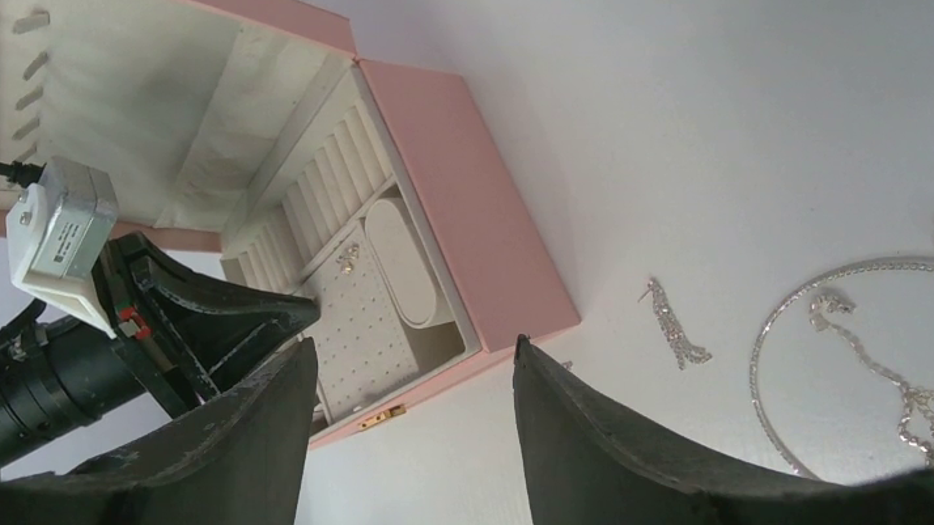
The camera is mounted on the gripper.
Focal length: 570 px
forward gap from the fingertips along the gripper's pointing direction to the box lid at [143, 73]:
19.7 centimetres
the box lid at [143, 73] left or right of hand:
left
